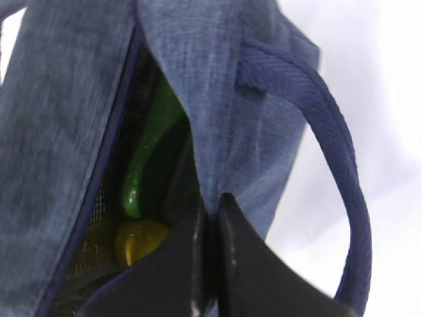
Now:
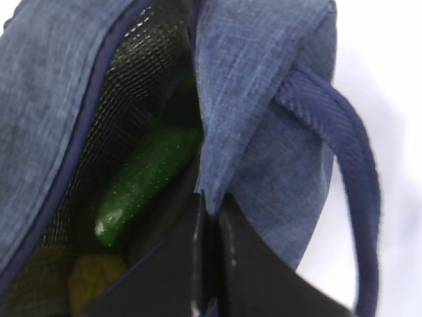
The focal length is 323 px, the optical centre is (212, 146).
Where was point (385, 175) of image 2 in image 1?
[361, 139]
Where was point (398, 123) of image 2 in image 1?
[378, 90]
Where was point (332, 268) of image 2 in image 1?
[308, 218]
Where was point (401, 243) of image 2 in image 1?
[368, 198]
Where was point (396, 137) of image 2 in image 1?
[375, 104]
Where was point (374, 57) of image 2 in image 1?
[363, 23]
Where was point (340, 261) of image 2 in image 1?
[315, 212]
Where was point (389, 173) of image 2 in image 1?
[365, 137]
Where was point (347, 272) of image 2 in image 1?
[320, 221]
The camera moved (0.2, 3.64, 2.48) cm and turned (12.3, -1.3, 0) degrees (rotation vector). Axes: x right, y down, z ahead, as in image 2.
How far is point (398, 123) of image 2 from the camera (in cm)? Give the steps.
In image 1: (378, 90)
Lens distortion: small
With the camera's turn undone = (378, 90) rotated by (-12.3, 1.3, 0) degrees = (385, 160)
Shift in y = 160 − 123 = 37 px
Pixels from centre = 160 − 146 = 14 px
Depth = (focal length × move down − pixels from centre × move ahead) ÷ shift = (323 × 3.64 − 14 × 2.48) ÷ 37 = (1175.72 − 34.72) ÷ 37 = 1141 ÷ 37 = 30.8 cm
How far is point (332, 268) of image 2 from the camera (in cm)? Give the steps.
In image 1: (308, 218)
Lens distortion: small
With the camera's turn undone = (308, 218) rotated by (-12.3, 1.3, 0) degrees = (324, 297)
Shift in y = 297 − 268 = 29 px
Pixels from centre = 297 − 146 = 151 px
Depth = (focal length × move down − pixels from centre × move ahead) ÷ shift = (323 × 3.64 − 151 × 2.48) ÷ 29 = (1175.72 − 374.48) ÷ 29 = 801.24 ÷ 29 = 27.6 cm
